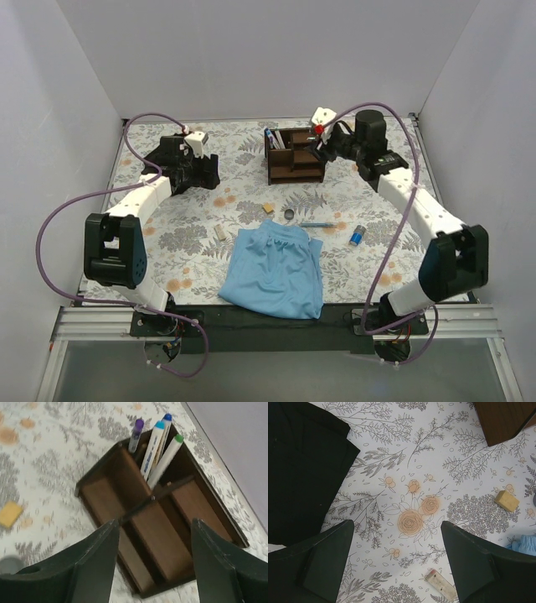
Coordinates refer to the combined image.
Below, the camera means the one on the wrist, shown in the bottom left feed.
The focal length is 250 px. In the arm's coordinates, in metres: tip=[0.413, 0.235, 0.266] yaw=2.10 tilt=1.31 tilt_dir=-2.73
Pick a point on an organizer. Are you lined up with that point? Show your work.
Organizer: pixel (106, 490)
Spot straight below the gripper: (88, 569)
Offset right in the image ≈ 0.006 m
Offset up in the image ≈ 0.108 m
Image right, in the arm's axes = (cos(yaw), sin(yaw)) = (cos(2.10), sin(2.10)) = (-0.505, 0.863)
Image up, in the arm's axes = (-sin(yaw), cos(yaw)) = (-0.863, -0.505)
Move = offset right · image right + offset up · image up = 0.006 · (-0.505, 0.863) + 0.108 · (-0.863, -0.505) = (-0.096, -0.049) m
Target = tip + move = (0.413, 0.235) + (-0.096, -0.049) = (0.317, 0.186) m
Distance to move = √((-0.096)² + (-0.049)²) = 0.108 m
Lined up (within 0.02 m)? 0.108 ≥ 0.02, so no
